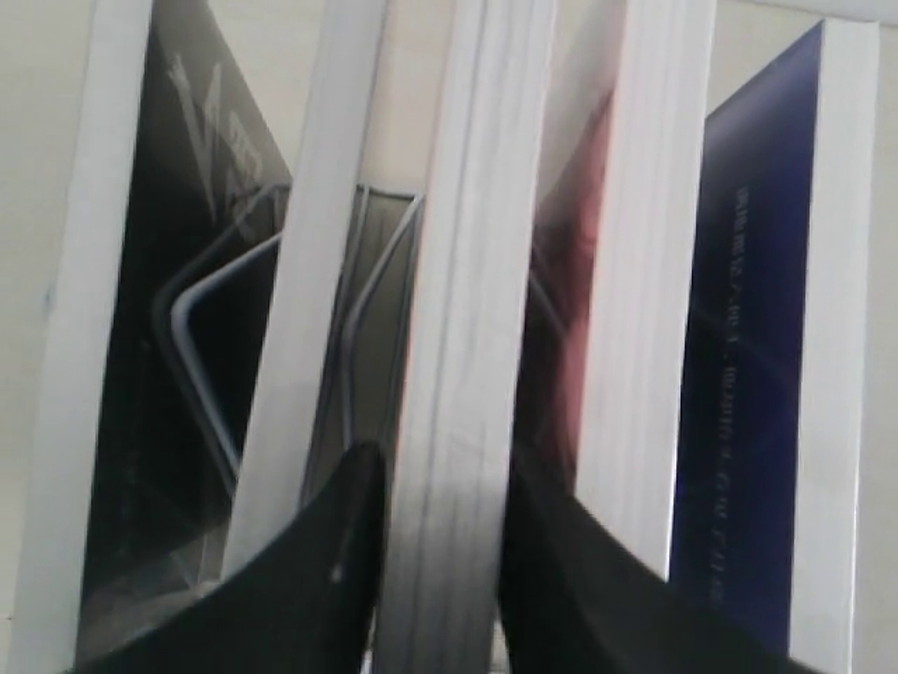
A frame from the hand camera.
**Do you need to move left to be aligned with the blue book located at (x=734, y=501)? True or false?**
False.

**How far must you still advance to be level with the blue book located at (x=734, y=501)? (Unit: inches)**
Around 0.5 inches to go.

